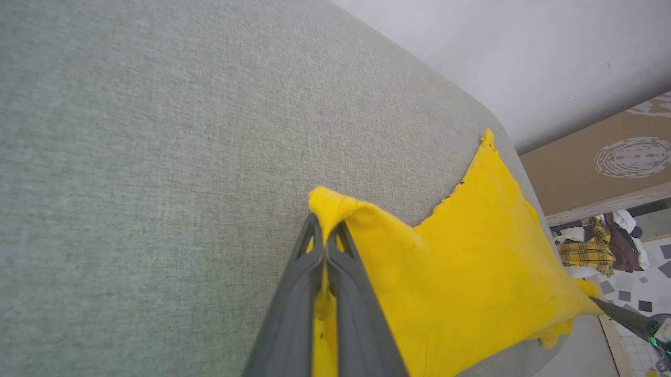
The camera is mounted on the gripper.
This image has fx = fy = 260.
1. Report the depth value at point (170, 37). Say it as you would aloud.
Fifteen centimetres
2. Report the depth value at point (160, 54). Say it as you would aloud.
Fourteen centimetres
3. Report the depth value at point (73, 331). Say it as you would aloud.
Nine centimetres
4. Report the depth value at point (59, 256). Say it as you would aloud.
Nine centimetres
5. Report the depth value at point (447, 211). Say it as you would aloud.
Twenty-four centimetres
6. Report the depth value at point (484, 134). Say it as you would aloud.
Thirty-eight centimetres
